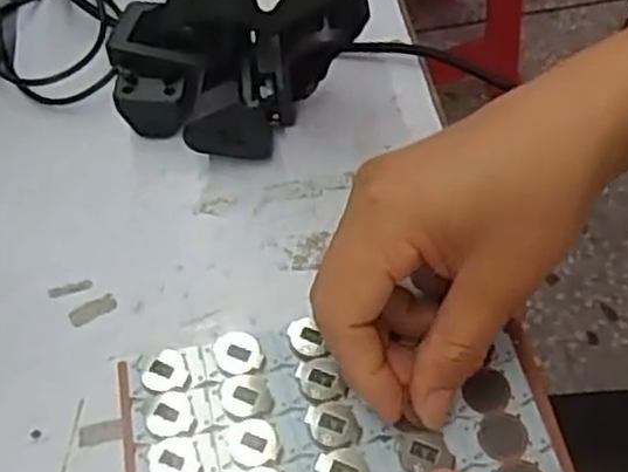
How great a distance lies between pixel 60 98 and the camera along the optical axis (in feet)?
1.317

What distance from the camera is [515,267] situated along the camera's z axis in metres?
0.274

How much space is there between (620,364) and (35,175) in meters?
0.941

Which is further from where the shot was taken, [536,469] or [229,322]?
[229,322]

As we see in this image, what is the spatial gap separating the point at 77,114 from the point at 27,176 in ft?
0.133

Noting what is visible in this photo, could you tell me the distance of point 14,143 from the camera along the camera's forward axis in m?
0.400

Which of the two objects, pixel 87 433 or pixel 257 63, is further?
pixel 257 63

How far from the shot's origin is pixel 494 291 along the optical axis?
277 mm

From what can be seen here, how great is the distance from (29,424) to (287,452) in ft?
0.335

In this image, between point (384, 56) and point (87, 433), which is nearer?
point (87, 433)

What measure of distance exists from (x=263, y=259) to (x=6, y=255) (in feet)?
0.385

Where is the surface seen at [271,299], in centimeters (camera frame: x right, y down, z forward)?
(-1.8, 2.6, 34.2)

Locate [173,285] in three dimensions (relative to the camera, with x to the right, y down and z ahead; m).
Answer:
(-0.061, 0.021, 0.351)

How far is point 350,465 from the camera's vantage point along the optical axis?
29.9 cm

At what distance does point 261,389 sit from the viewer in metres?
0.317

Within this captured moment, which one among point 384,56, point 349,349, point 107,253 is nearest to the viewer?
point 349,349

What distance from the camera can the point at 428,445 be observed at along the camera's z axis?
11.87 inches

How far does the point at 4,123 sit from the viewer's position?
40.7 cm

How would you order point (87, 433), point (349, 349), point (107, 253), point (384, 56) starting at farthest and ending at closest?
point (384, 56), point (107, 253), point (87, 433), point (349, 349)

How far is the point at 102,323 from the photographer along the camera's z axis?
34.1 centimetres

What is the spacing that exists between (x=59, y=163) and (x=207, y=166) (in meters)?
0.075

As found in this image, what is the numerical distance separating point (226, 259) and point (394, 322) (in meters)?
0.084

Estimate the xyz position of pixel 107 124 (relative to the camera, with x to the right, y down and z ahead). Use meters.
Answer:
(-0.104, -0.056, 0.402)
